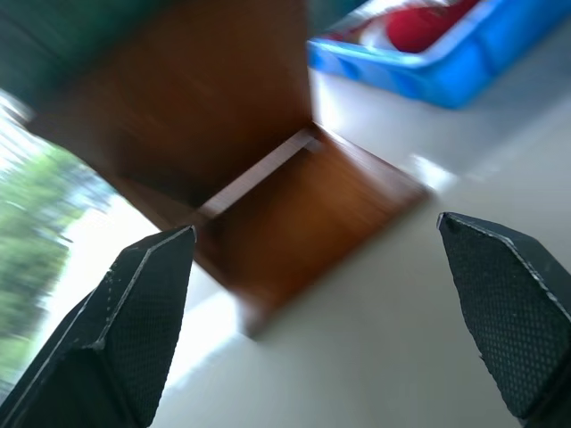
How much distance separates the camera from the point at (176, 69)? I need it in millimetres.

221 mm

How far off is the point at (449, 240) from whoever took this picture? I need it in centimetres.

9.6 cm

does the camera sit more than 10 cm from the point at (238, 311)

yes

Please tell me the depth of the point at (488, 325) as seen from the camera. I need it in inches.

3.1 in

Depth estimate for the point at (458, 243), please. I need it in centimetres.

9.1 cm

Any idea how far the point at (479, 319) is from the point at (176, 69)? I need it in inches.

8.5 in

